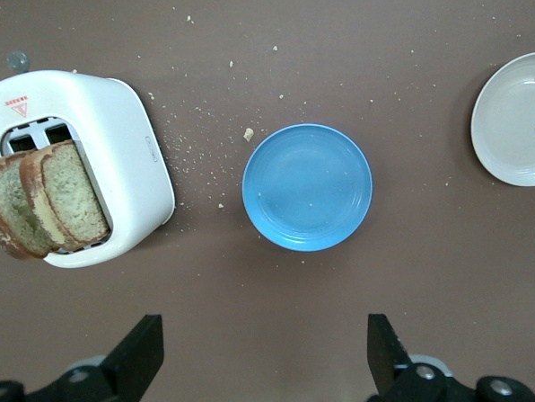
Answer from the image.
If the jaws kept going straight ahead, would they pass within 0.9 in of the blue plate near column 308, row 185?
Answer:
no
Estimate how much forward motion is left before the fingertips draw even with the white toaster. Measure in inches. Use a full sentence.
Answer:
In the pointing direction, the distance still to close between the jaws and the white toaster is 8.4 in.
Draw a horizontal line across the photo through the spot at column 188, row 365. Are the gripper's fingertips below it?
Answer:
No.
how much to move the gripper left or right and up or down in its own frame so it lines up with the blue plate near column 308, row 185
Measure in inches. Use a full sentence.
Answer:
In gripper coordinates, pointing the fingers straight at the blue plate near column 308, row 185 calls for a shift of 1.6 in right and 1.4 in up.
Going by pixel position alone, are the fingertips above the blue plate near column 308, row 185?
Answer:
No.
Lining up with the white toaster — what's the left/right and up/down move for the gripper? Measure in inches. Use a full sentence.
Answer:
Centering the claw on the white toaster means moving it 9.7 in left and 5.2 in up.
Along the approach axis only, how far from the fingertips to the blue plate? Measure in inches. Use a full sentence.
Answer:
The remaining forward travel before the fingers are even with the blue plate is 15.2 in.
